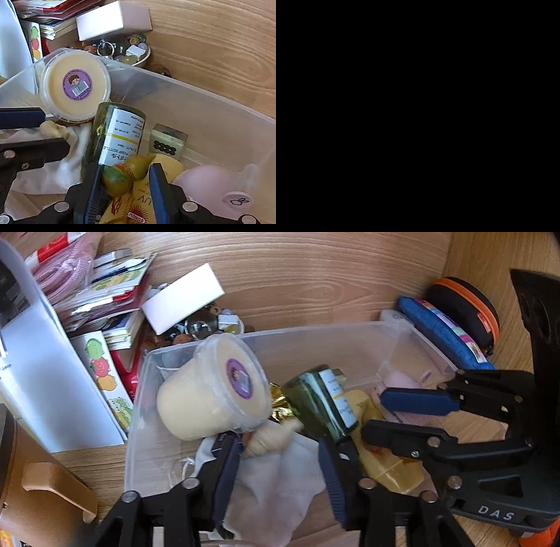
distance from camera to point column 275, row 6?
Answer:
roughly 15.9 cm
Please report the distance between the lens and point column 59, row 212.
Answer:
roughly 6.8 cm
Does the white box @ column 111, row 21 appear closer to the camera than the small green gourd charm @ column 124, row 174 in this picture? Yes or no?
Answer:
no
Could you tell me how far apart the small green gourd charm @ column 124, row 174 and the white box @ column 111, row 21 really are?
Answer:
roughly 16.9 cm
